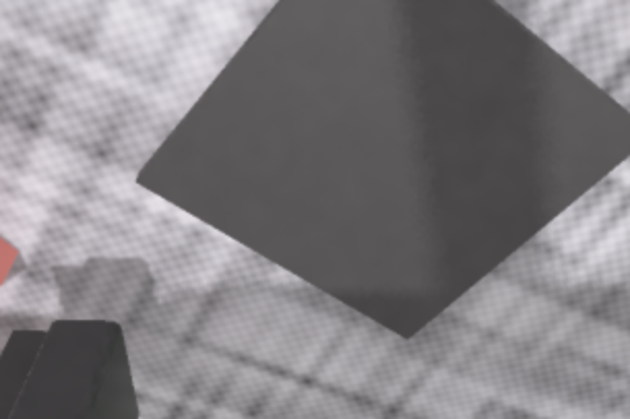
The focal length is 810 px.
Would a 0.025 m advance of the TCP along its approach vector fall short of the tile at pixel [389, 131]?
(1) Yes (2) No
2
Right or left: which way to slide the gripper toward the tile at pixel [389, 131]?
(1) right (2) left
2
